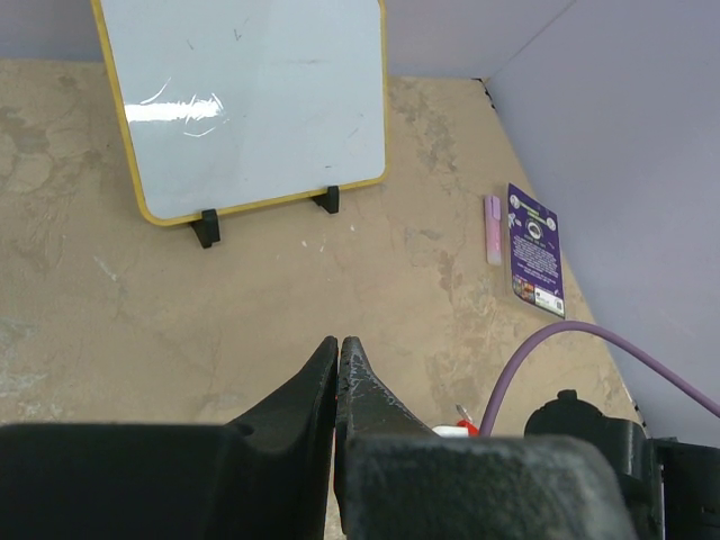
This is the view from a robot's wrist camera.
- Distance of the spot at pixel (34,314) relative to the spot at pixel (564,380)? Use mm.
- 656 millimetres
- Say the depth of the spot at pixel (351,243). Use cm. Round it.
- 53 centimetres
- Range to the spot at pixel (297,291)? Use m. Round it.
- 0.47 metres
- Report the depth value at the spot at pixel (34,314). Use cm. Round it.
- 34 centimetres
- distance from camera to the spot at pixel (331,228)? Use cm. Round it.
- 52 centimetres
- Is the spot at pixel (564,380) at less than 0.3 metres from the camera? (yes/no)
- No
